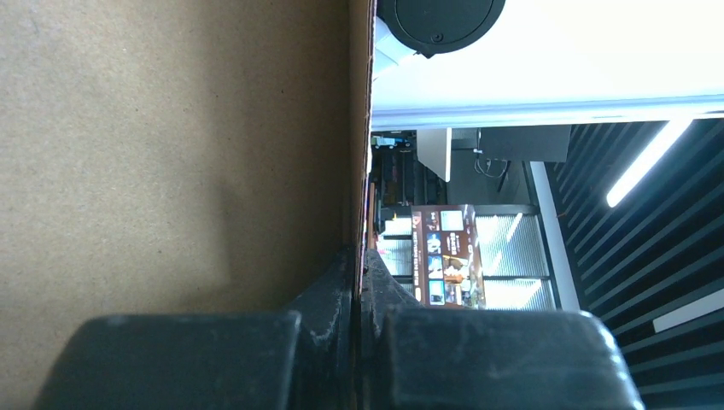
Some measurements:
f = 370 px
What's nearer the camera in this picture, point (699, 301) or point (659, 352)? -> point (699, 301)
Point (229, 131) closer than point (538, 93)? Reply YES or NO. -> YES
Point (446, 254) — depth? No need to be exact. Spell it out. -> four thousand twenty-eight millimetres
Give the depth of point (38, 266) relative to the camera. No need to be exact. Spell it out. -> one hundred three millimetres
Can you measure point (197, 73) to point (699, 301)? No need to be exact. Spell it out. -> three thousand ninety-two millimetres
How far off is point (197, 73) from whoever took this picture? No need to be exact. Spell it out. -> one hundred twenty-two millimetres
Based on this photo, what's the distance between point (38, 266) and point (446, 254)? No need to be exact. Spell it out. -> four thousand eighty-four millimetres
